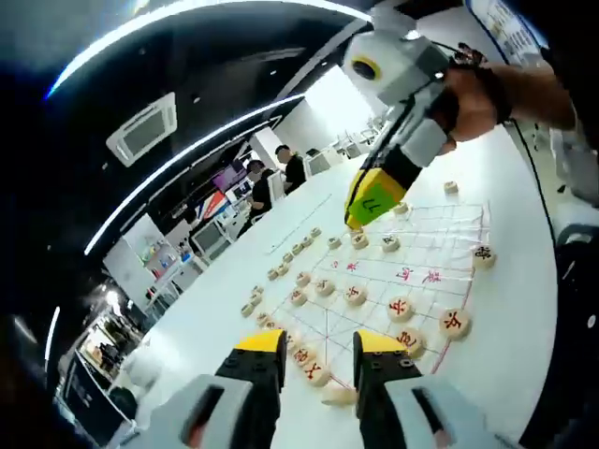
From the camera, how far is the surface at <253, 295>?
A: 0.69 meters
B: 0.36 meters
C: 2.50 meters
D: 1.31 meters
B: 0.36 meters
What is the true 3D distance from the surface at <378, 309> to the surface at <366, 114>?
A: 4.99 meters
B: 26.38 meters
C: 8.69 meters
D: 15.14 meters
A: 4.99 meters
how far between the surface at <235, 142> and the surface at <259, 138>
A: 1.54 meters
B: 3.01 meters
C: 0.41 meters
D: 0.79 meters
D: 0.79 meters
